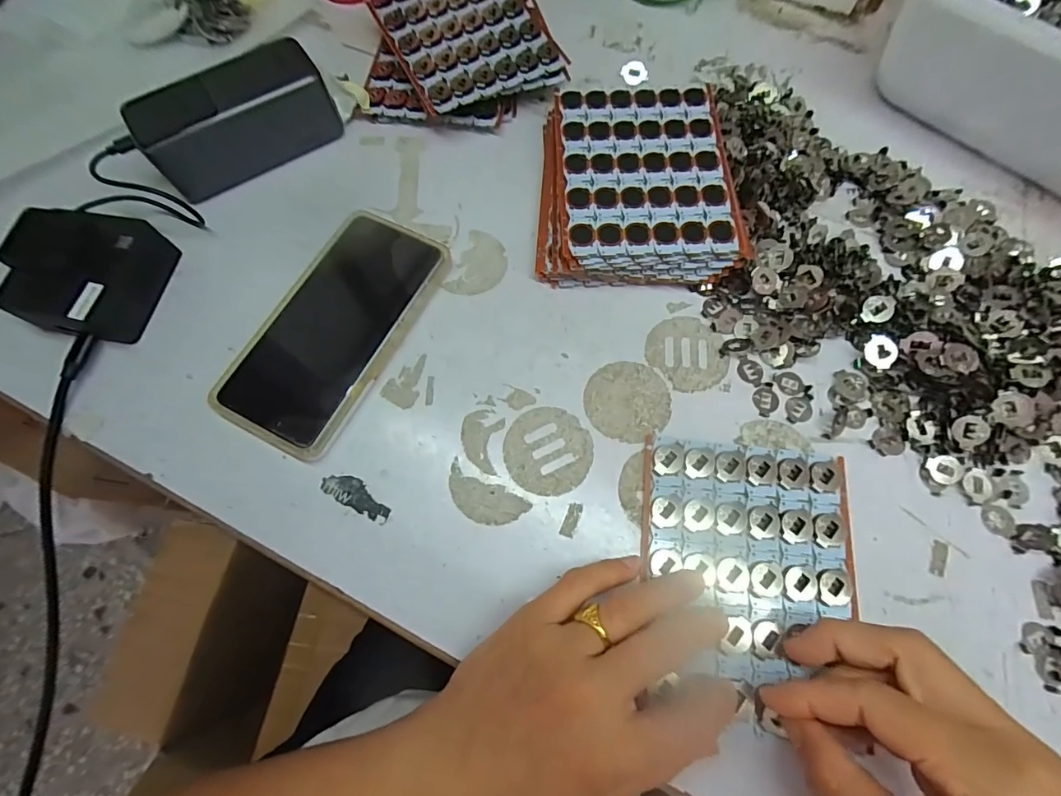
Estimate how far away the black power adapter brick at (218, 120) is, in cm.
34.1
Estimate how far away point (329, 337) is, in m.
0.299
